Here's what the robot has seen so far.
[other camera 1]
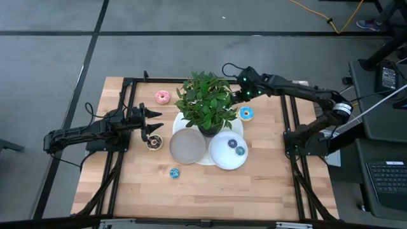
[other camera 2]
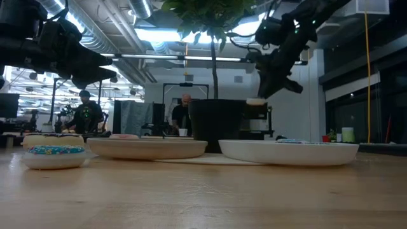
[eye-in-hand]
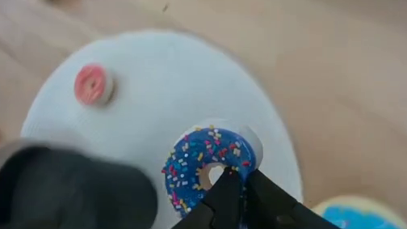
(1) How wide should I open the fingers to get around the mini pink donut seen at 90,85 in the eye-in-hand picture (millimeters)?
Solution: 44
